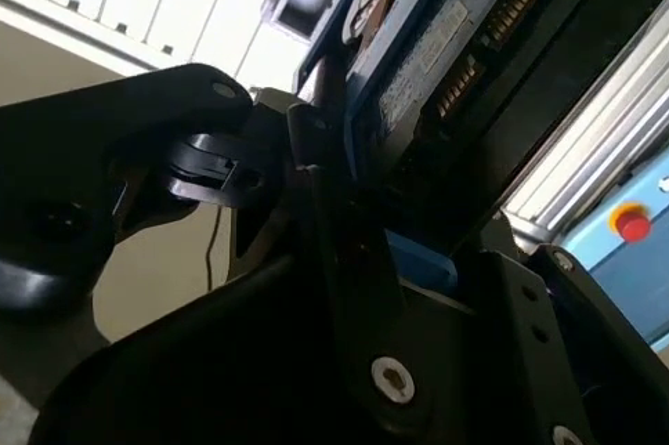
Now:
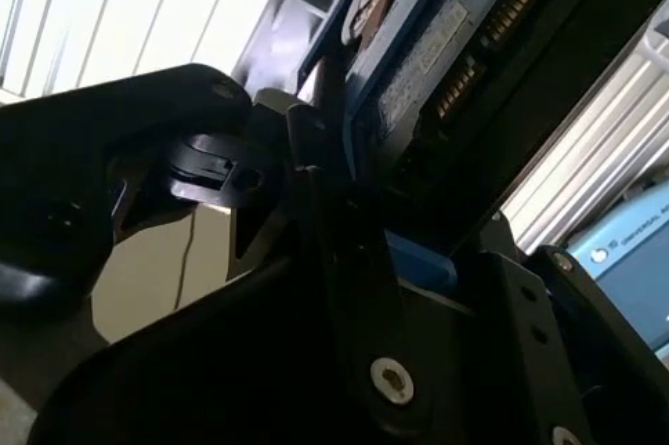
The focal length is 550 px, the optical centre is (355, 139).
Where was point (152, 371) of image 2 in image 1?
on the gripper
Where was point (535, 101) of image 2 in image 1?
moved
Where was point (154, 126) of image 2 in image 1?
on the gripper
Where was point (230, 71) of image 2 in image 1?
out of view
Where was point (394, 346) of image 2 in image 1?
on the gripper
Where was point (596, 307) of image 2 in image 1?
on the gripper
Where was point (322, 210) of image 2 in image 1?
on the gripper
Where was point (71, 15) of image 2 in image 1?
out of view
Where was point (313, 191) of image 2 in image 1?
on the gripper
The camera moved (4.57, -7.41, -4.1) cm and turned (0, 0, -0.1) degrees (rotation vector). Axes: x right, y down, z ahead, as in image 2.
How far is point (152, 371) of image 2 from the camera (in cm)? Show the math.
Match in image 1: it moves with the camera, so can't triangulate
Estimated depth ≈ 6.3 cm
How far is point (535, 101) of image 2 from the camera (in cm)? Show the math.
Match in image 1: it moved, so can't triangulate
Estimated depth ≈ 9.9 cm
